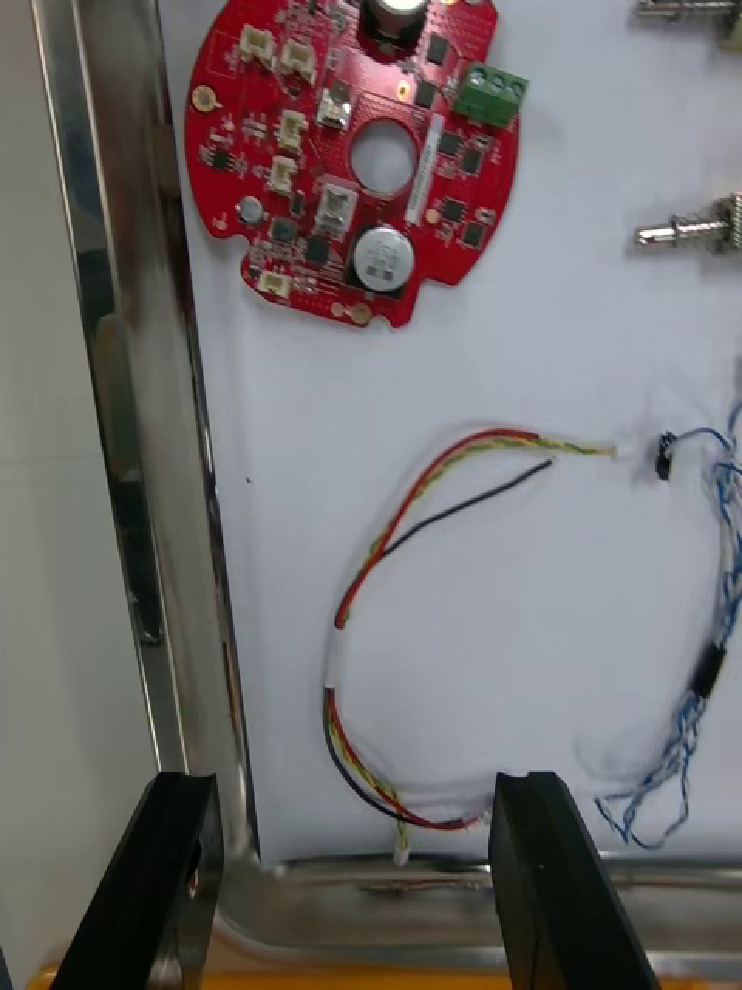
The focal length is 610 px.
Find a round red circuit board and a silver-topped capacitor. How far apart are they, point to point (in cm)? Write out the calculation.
Round red circuit board: pixel (274, 115), depth ~ 16.0 cm
Silver-topped capacitor: pixel (377, 259), depth ~ 15.8 cm
Gap across the image ~ 4.8 cm
Depth gap = 16.0 - 15.8 = 0.2 cm
Total distance = sqrt(gap across the image**2 + depth gap**2) = sqrt(4.8**2 + 0.2**2) = 4.8 cm
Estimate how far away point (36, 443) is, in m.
0.203
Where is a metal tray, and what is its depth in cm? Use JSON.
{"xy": [107, 90], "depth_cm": 15.1}
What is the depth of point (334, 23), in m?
0.154
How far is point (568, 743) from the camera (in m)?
0.219
